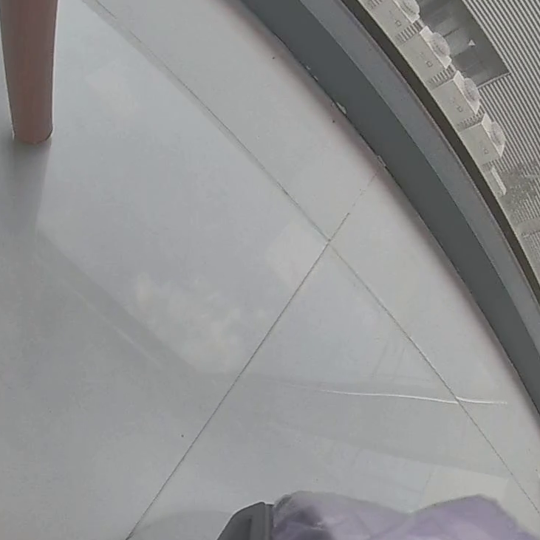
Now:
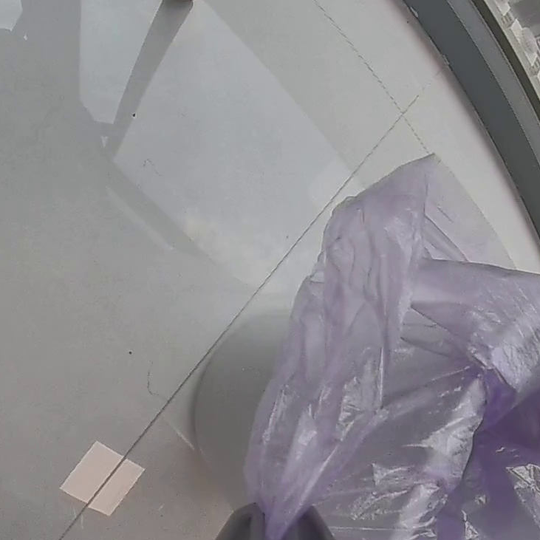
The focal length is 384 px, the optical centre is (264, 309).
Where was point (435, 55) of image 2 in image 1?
[366, 153]
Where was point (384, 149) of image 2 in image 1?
[306, 290]
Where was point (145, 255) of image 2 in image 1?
[11, 483]
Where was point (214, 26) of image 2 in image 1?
[76, 171]
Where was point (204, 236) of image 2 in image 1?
[79, 452]
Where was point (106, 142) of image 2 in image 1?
out of view
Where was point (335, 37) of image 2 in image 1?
[238, 156]
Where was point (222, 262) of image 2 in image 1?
[106, 477]
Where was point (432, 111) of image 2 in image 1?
[365, 226]
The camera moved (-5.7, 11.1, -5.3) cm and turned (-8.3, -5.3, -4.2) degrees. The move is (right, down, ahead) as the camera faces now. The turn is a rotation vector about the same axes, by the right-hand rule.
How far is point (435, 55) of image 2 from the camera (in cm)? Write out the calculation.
Same point in image 1: (366, 153)
Lens distortion: too large to triangulate
Depth ≈ 42.1 cm
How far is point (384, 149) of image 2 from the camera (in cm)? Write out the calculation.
Same point in image 1: (306, 290)
Lens distortion: too large to triangulate
Depth ≈ 38.8 cm
